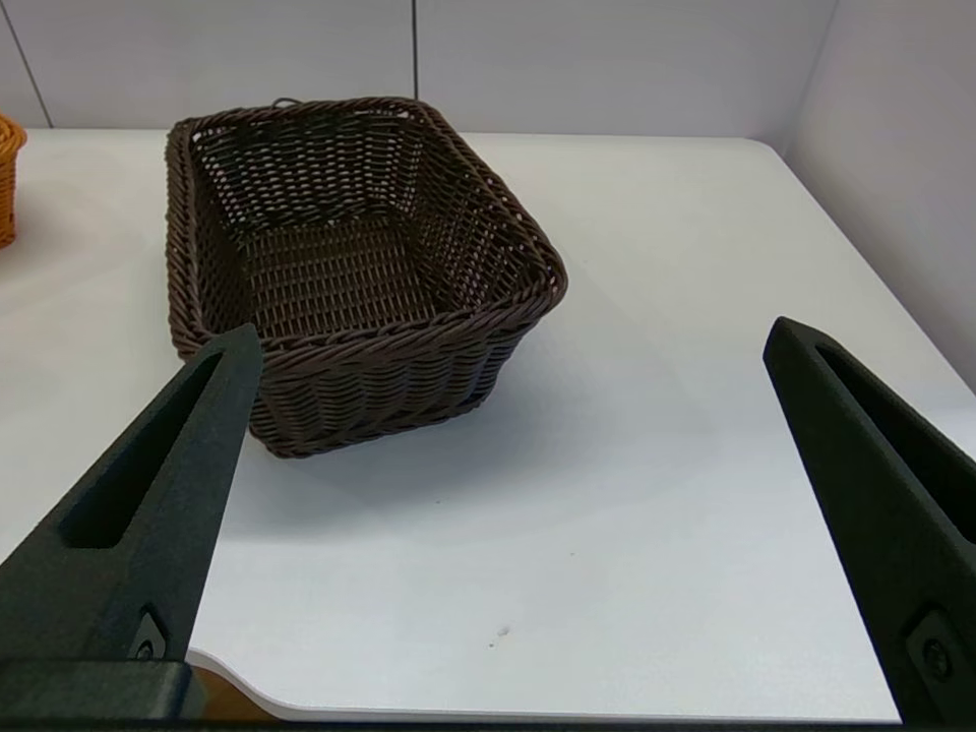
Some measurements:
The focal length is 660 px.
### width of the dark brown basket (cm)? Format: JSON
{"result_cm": 20.7}

